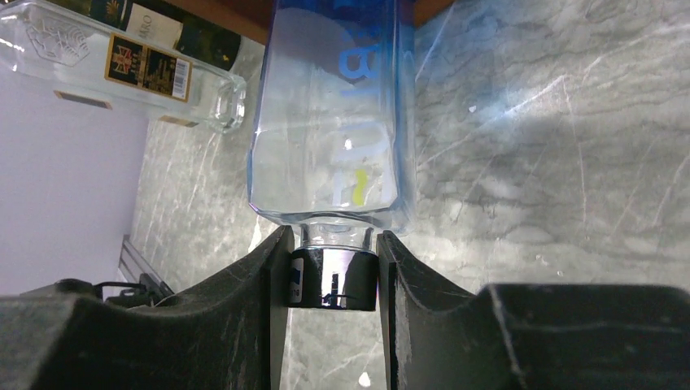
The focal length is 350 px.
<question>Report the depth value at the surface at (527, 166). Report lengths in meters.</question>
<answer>~0.171 meters</answer>
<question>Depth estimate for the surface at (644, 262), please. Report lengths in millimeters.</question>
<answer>~135 millimeters</answer>
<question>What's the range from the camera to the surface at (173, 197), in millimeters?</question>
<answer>~545 millimeters</answer>
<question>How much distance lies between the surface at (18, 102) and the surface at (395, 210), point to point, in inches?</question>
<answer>~30.3 inches</answer>
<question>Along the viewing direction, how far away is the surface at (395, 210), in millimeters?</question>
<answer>~129 millimeters</answer>
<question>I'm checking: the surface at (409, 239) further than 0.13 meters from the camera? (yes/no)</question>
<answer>Yes</answer>
